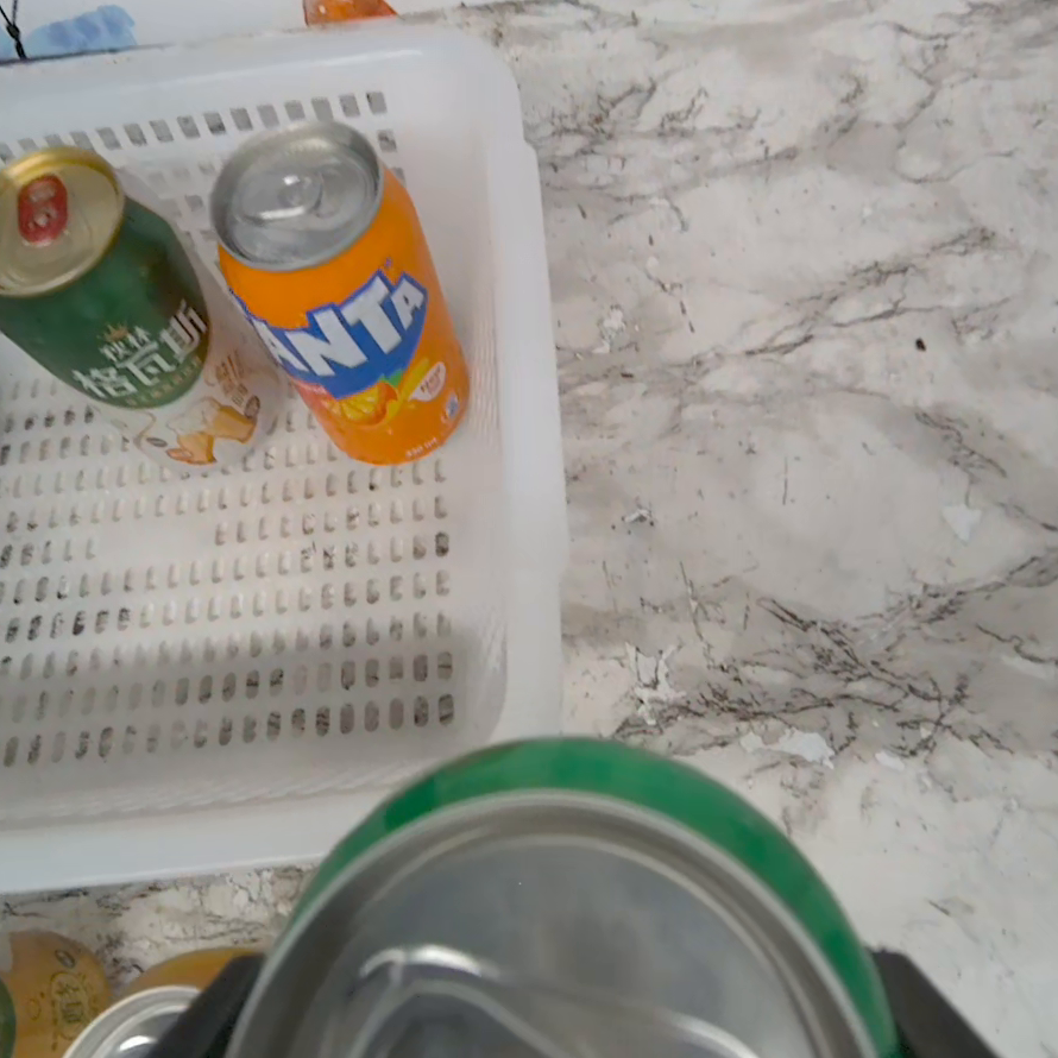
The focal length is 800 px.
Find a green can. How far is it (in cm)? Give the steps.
Position in the image: (99, 294)
Opposite edges: (56, 378), (185, 248)
Size in the image = √((185 - 56)² + (378 - 248)²) = 183 px
Actual size ≈ 5.8 cm
Depth = focal length × actual size / size in the image = 800 × 5.8 / 183 = 25.4 cm
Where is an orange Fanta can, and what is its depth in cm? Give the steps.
Position in the image: (328, 269)
Opposite edges: (257, 331), (432, 259)
Size in the image = √((432 - 257)² + (331 - 259)²) = 189 px
Actual size ≈ 5.9 cm
Depth = focal length × actual size / size in the image = 800 × 5.9 / 189 = 25.0 cm
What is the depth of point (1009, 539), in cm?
30.8
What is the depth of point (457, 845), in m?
0.071
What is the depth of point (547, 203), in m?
0.387
